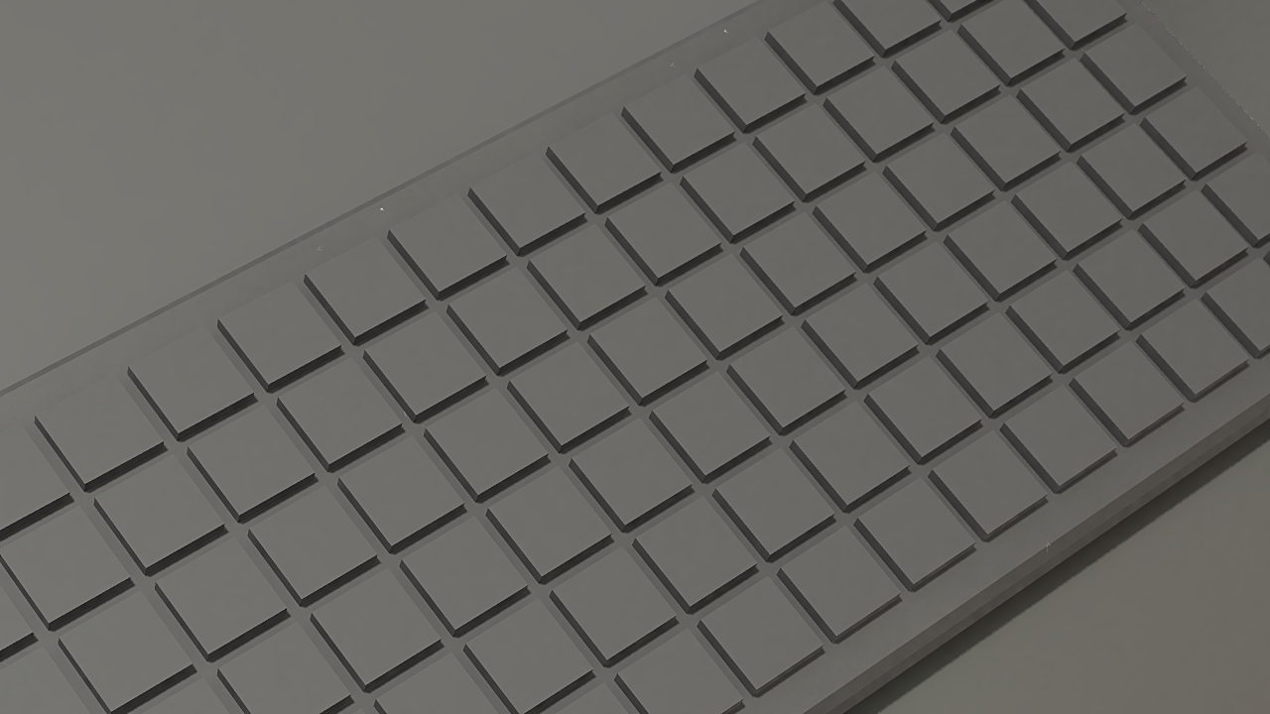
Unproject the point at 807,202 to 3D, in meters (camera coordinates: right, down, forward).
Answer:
(0.034, -0.030, 0.528)

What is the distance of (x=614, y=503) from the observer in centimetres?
48.1

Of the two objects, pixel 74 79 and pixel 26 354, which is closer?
pixel 26 354

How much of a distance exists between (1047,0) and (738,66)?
73 millimetres

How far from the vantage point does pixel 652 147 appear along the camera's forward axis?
1.725 feet

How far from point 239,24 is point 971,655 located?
0.192 meters

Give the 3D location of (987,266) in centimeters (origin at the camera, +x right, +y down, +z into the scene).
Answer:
(6.9, -1.8, 52.6)

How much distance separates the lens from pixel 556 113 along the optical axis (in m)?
0.527

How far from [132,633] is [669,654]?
0.092 m

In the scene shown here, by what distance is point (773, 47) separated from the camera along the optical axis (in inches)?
21.49

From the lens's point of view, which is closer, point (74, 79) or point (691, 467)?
point (691, 467)

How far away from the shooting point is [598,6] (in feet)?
1.839

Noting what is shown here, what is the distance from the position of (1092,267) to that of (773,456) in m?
0.084

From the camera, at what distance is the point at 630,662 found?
469 millimetres

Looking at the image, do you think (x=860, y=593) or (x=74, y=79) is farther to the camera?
(x=74, y=79)

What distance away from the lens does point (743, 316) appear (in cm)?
50.8

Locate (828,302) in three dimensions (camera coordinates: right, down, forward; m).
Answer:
(0.037, -0.010, 0.517)

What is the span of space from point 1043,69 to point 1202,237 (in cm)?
5.0

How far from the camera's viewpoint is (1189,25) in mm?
593

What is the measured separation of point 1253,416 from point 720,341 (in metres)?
0.109

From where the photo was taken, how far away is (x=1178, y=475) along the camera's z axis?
522mm
